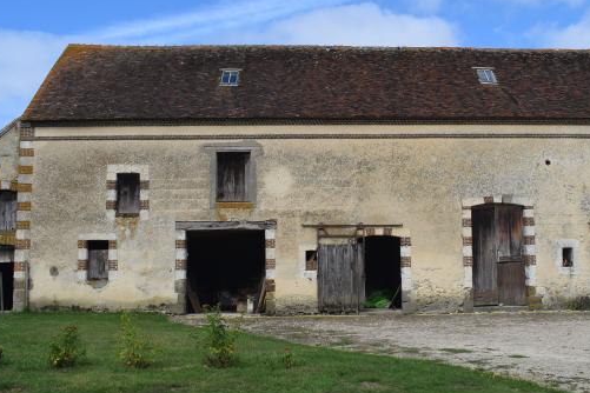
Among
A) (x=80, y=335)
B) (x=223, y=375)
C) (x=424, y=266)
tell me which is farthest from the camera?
(x=424, y=266)

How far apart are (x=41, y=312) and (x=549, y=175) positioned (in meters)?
14.2

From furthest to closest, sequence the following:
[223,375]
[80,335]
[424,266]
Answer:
[424,266] → [80,335] → [223,375]

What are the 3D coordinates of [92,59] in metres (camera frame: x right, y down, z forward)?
(-6.21, -4.21, 21.83)

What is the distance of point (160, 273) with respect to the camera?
18859 millimetres

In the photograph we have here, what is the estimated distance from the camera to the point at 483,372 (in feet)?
29.0

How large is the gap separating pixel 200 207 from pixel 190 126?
2.26 metres

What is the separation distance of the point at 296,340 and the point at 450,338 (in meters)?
2.91

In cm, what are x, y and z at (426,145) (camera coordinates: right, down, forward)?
(365, -142, 1929)

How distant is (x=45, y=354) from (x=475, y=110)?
13.6m

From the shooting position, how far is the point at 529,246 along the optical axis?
19.1 m

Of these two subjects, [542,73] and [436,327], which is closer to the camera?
[436,327]

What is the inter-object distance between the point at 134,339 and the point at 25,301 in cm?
1065

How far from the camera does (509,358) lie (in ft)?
33.9

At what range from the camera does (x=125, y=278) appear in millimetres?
18801

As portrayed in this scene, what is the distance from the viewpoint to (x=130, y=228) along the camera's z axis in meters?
19.0

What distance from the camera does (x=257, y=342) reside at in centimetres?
1188

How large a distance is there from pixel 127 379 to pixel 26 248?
38.8 feet

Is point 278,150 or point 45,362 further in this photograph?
point 278,150

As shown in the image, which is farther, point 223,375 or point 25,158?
point 25,158

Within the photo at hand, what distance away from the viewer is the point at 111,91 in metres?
20.3

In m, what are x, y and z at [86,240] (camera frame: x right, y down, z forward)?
(-5.57, 1.18, 18.98)

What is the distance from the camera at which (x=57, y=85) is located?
67.7 feet
